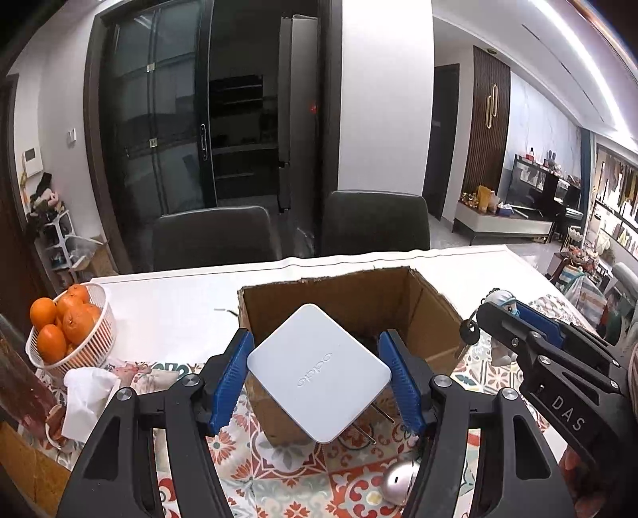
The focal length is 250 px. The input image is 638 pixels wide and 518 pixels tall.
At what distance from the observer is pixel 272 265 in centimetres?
59.1

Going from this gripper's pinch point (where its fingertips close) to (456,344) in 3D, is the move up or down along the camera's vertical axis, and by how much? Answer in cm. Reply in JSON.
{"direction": "down", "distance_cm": 5.0}

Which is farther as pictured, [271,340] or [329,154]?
[329,154]

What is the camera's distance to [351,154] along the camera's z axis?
124.8 cm

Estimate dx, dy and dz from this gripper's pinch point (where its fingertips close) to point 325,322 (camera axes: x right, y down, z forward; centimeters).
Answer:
(0.5, -1.2, -2.1)

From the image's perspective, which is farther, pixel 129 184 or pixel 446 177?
pixel 446 177

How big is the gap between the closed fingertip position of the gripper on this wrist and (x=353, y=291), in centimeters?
19.4

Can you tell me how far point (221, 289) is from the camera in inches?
20.08

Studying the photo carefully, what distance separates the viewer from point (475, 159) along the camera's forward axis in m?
2.11

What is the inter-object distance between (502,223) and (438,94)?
6.065ft

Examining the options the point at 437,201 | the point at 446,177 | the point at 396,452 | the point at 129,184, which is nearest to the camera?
the point at 396,452

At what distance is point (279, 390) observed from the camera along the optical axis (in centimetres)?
9.2

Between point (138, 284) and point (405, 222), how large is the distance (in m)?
0.84

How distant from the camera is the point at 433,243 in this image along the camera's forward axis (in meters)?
2.28

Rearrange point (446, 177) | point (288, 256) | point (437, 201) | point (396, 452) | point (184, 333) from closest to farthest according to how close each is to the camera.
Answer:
point (396, 452)
point (184, 333)
point (288, 256)
point (446, 177)
point (437, 201)

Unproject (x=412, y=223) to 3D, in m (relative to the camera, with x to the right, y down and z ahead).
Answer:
(0.335, -0.164, 0.795)

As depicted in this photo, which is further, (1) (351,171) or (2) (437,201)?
(2) (437,201)

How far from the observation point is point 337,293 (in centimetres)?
31.2

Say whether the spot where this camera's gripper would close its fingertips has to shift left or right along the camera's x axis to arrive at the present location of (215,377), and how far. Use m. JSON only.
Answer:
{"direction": "left", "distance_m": 0.037}

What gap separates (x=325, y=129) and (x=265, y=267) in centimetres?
100.8

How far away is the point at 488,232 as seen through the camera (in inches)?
85.87

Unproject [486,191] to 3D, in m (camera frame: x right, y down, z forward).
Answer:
(1.801, -0.841, 2.036)

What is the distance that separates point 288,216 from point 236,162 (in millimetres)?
1721

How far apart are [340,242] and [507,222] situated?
2.55 m

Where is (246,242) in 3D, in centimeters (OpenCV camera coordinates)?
(-18.6, -7.5, 63.2)

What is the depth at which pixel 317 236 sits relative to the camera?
1747mm

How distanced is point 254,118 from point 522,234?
3738mm
